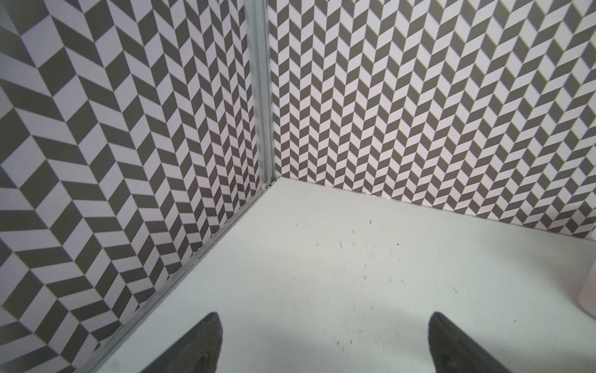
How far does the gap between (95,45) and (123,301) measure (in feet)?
0.920

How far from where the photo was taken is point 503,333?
26.8 cm

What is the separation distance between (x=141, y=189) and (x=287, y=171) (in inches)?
14.36

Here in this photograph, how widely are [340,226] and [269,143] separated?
28.5cm

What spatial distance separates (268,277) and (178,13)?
35.4 cm

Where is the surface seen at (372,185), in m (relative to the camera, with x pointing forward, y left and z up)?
(0.556, -0.139, 0.045)

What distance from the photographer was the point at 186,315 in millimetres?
253

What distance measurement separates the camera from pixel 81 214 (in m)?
0.221

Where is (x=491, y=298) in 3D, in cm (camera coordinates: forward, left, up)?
(31.1, -25.5, -13.0)

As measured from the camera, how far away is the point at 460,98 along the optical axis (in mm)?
419

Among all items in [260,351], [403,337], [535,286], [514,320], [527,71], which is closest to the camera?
[260,351]

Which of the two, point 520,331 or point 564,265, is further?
point 564,265

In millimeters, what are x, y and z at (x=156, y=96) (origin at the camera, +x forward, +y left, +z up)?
(270, 213, 130)

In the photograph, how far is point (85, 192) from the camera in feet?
0.722

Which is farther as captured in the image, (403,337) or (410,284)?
(410,284)

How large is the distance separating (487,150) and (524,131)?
6.3cm

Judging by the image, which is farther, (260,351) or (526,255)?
(526,255)

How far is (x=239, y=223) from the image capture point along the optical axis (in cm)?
39.9

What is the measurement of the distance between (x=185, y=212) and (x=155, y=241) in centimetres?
6.1

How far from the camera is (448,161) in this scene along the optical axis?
48.0 centimetres

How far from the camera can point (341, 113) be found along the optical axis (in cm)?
49.2

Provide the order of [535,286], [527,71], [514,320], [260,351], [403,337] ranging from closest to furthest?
[260,351] → [403,337] → [514,320] → [535,286] → [527,71]

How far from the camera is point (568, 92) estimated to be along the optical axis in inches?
14.35
